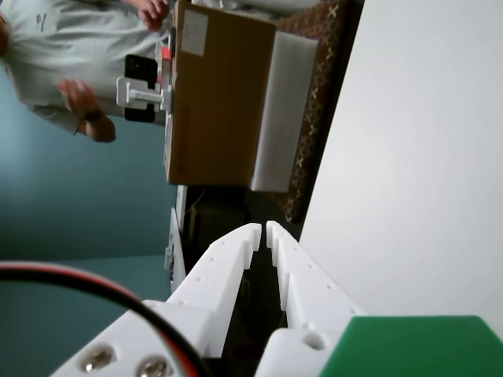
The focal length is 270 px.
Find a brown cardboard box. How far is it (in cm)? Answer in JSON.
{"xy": [224, 49], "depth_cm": 63.5}
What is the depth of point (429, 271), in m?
0.250
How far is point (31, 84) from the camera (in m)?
0.936
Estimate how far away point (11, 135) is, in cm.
204.5
